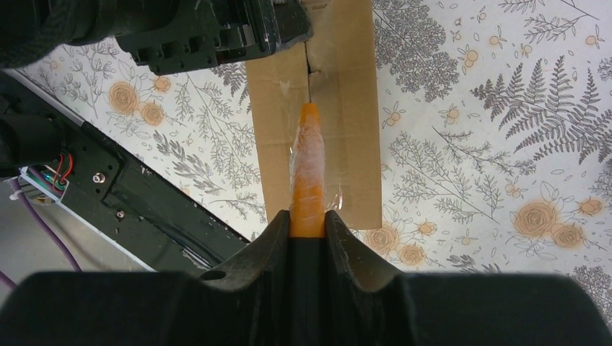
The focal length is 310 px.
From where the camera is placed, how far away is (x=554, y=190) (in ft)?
1.112

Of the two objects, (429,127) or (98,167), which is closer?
(429,127)

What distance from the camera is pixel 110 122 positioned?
391mm

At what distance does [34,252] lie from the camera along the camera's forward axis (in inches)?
17.96

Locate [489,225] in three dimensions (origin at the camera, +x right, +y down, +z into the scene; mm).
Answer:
(209, 56, 358)

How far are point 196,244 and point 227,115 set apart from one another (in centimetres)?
17.8

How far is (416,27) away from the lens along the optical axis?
319 millimetres

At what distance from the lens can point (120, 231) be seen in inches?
16.70

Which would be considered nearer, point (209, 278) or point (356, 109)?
point (209, 278)

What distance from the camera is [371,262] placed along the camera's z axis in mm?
83

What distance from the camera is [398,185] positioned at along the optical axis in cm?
36.1

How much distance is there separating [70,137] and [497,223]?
0.534 metres

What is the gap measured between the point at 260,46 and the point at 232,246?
0.310m

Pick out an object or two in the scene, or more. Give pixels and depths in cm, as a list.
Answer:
- slim orange cutter [307,174]: 13.1 cm
- box [347,108]: 23.1 cm

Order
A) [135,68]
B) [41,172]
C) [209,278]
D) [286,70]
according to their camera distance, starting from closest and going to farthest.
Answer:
1. [209,278]
2. [286,70]
3. [135,68]
4. [41,172]

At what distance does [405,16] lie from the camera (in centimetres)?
31.8

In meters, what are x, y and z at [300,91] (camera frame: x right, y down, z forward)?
(-0.006, -0.062, 0.229)

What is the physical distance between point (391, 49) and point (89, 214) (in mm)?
442
